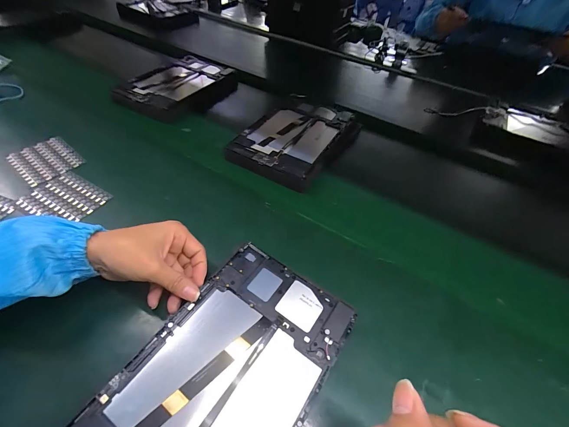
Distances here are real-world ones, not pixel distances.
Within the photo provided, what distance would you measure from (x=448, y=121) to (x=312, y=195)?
430 millimetres

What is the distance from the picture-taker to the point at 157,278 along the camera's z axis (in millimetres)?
266

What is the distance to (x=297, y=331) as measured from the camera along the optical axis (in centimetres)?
26.9

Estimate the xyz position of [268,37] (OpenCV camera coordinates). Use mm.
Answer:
(-52, -578, 900)

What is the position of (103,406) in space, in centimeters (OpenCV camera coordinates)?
(-14.8, 15.7, 22.3)

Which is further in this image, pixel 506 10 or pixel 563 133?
pixel 506 10

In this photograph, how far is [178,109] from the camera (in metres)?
0.540

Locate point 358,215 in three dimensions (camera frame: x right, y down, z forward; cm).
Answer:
(10.8, 0.2, 40.5)

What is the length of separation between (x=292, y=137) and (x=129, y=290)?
0.338m

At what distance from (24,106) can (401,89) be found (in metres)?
0.971

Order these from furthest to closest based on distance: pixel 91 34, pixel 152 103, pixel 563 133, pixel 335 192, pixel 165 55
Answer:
pixel 91 34 > pixel 165 55 > pixel 563 133 > pixel 152 103 > pixel 335 192

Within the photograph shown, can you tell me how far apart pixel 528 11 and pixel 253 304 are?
1289 mm

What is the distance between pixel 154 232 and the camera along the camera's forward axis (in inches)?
10.94

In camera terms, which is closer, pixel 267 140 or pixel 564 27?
pixel 267 140

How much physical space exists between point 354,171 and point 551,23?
962 mm

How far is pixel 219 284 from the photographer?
293mm

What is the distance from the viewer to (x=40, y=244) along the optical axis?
237 mm

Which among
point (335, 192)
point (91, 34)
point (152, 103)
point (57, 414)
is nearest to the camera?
point (57, 414)

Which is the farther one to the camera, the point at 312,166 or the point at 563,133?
the point at 563,133

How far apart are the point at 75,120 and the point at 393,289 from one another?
648 mm

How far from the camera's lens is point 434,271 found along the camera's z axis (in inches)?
13.64

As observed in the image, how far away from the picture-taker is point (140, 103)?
1.724 feet

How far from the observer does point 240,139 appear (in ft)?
1.528
